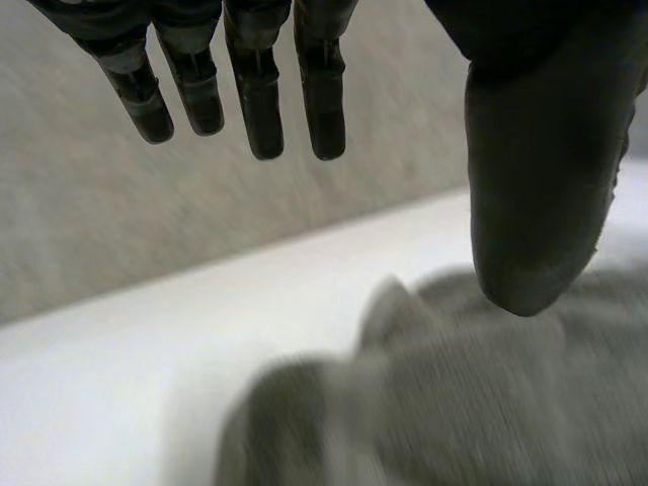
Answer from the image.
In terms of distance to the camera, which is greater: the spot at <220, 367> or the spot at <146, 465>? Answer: The spot at <220, 367> lies farther out.
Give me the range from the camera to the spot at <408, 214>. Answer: 74.5 cm or so.
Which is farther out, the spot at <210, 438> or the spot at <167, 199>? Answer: It would be the spot at <167, 199>.
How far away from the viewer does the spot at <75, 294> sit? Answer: It's roughly 62.9 cm from the lens.
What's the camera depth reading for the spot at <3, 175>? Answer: Looks like 55.6 cm.
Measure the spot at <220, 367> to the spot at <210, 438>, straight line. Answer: About 9.3 cm apart.
